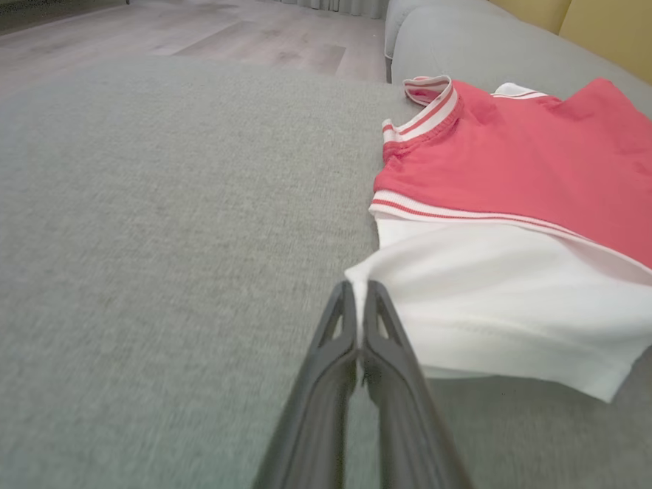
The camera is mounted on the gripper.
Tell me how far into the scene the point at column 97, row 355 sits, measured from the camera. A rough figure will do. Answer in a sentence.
From the viewpoint of this photo, the point at column 97, row 355 is 0.14 m away.
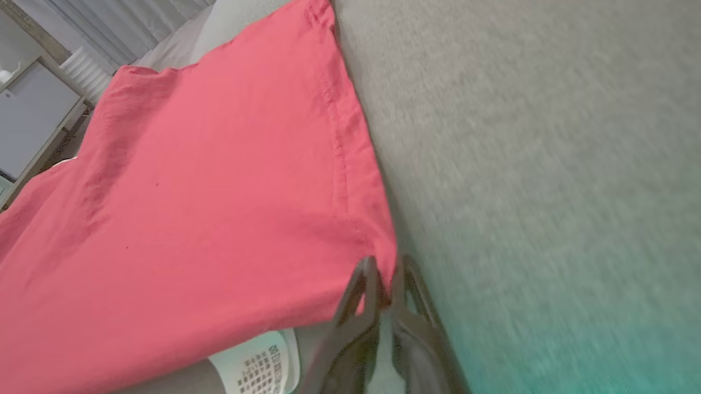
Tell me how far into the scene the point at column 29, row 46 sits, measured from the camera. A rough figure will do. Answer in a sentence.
From the viewpoint of this photo, the point at column 29, row 46 is 2.90 m away.
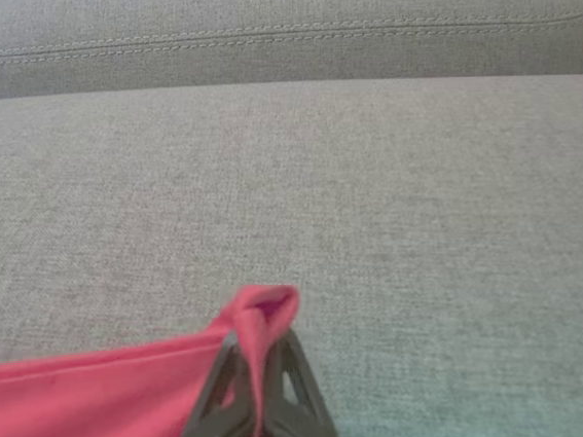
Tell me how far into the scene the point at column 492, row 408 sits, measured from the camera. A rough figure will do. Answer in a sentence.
From the viewpoint of this photo, the point at column 492, row 408 is 0.10 m away.
